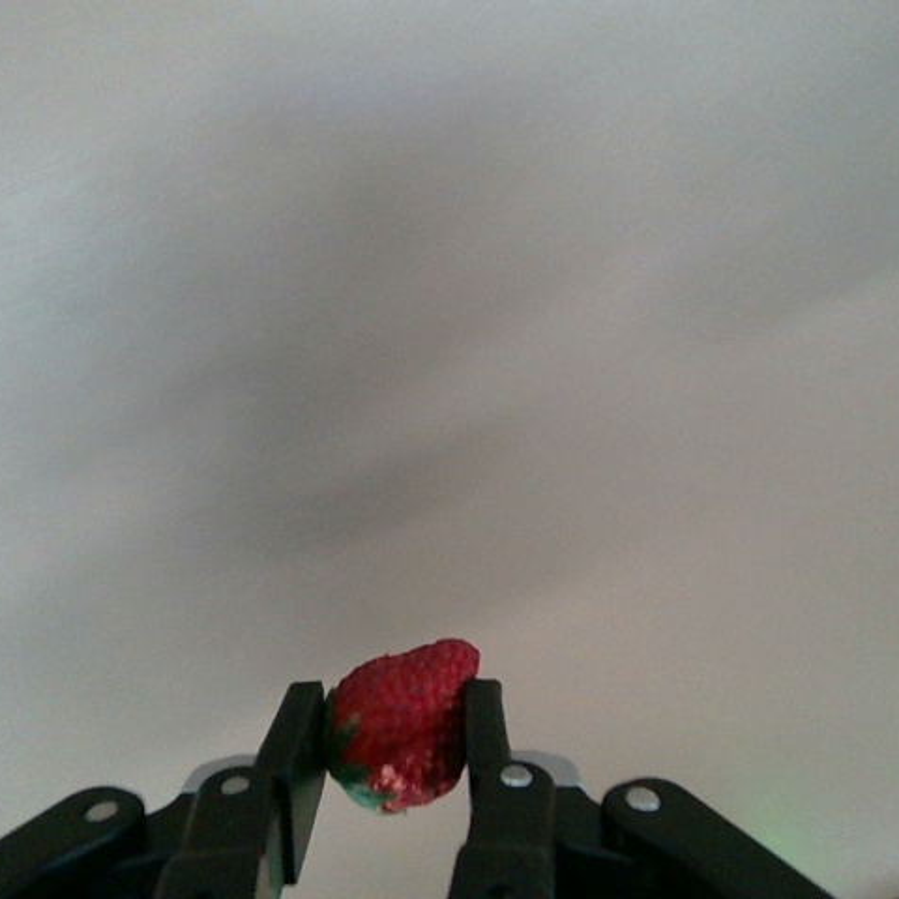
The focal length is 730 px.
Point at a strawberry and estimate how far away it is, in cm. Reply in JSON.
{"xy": [397, 722], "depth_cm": 14.7}
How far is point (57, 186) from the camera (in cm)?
25.1
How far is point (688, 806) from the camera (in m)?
0.107
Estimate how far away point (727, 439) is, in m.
0.301
